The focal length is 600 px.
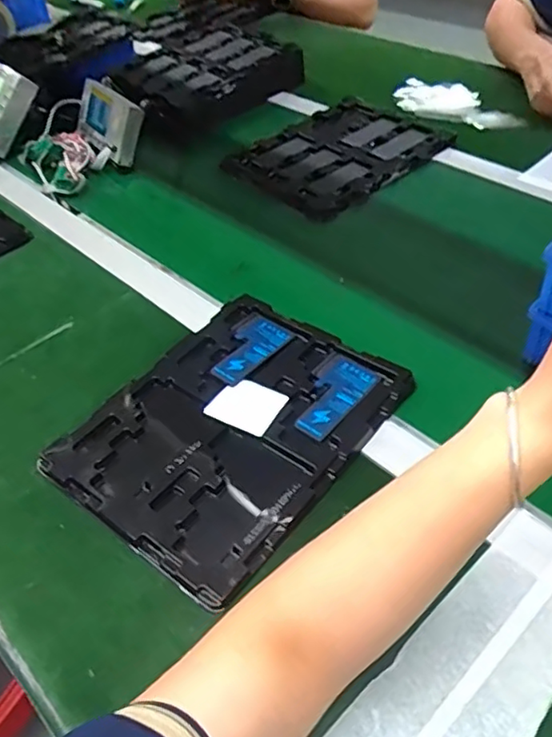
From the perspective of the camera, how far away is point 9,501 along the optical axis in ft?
1.667

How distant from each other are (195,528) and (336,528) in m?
0.152

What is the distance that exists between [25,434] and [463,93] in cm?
85.0

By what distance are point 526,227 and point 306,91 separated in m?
0.536

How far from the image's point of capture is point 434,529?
319 mm

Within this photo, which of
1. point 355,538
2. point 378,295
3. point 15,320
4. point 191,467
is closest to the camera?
point 355,538

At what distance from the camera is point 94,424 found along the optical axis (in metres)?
0.549

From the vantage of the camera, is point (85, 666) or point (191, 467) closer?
point (85, 666)

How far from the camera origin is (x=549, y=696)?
1.228 feet

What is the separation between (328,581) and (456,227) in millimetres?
551

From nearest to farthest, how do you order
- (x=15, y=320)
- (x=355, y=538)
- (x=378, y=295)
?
(x=355, y=538), (x=15, y=320), (x=378, y=295)

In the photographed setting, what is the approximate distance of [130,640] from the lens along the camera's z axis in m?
0.414

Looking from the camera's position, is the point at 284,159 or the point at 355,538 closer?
the point at 355,538

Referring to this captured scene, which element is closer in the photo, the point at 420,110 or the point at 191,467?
the point at 191,467

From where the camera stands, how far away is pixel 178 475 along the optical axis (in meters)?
0.499

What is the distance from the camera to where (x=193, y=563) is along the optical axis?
450mm

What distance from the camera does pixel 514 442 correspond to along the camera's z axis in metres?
0.302

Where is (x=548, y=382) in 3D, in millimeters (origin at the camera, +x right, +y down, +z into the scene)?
(134, 7, 296)

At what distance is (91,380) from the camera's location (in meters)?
0.624

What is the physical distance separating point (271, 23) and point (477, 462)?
4.354 ft

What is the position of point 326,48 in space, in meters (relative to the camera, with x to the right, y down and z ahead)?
(0.089, -0.566, 1.083)

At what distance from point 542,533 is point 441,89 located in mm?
789

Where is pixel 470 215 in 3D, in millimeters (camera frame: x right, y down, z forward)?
(242, -190, 753)
